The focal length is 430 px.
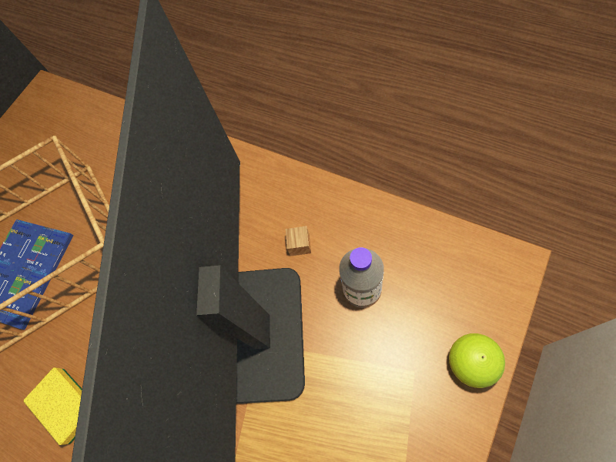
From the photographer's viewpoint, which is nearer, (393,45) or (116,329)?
(116,329)

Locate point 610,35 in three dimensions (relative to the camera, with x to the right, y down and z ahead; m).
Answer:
(1.128, -0.731, 1.614)

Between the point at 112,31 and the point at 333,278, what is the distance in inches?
71.58

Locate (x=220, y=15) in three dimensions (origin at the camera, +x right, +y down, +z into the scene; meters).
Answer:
(-0.388, -0.954, 1.918)

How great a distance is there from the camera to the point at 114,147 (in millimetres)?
937

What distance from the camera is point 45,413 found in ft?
2.317

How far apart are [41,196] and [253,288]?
513 mm

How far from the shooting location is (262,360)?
0.709 m

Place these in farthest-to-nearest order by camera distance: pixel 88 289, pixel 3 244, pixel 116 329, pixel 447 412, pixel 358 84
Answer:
pixel 358 84
pixel 3 244
pixel 88 289
pixel 447 412
pixel 116 329

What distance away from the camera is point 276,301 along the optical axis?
745 mm

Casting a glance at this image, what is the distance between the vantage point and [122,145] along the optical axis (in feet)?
1.171

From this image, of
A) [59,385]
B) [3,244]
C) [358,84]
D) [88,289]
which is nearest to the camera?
[59,385]

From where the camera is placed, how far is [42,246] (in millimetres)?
850

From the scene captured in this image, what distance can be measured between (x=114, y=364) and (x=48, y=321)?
0.593 m

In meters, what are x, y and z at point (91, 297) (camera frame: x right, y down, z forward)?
(-0.404, 0.124, 0.806)

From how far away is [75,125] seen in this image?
0.975 meters

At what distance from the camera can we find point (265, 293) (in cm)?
75.3

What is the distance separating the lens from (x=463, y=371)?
621mm

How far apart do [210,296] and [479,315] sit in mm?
454

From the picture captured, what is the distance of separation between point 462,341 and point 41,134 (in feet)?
3.195

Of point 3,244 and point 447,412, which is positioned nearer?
point 447,412

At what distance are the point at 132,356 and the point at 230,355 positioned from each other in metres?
0.261
